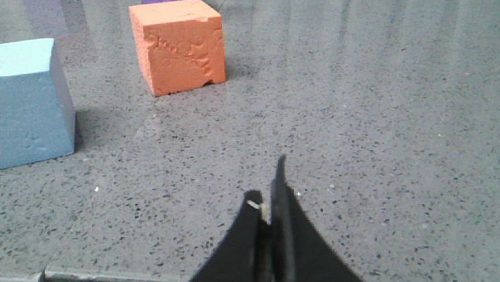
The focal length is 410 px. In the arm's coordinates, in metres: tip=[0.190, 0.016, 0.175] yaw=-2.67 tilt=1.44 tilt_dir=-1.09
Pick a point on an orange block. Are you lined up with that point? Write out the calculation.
Orange block: at (179, 41)
Going straight down, the gripper lands: below the image
Gap right in the image ≈ -0.070 m
Gap up in the image ≈ 0.219 m
Image right, in the arm's axes = (cos(yaw), sin(yaw)) = (cos(-2.67), sin(-2.67)) = (-0.891, -0.454)
Image up, in the arm's axes = (-sin(yaw), cos(yaw)) = (0.454, -0.891)
Move = gap right × image right + gap up × image up = -0.070 × (-0.891, -0.454) + 0.219 × (0.454, -0.891) = (0.162, -0.163) m
New position = tip + move = (0.190, 0.016) + (0.162, -0.163) = (0.352, -0.147) m
Length of the move = √(0.162² + (-0.163)²) = 0.230 m
Lined up (within 0.02 m)? 0.230 ≥ 0.02, so no
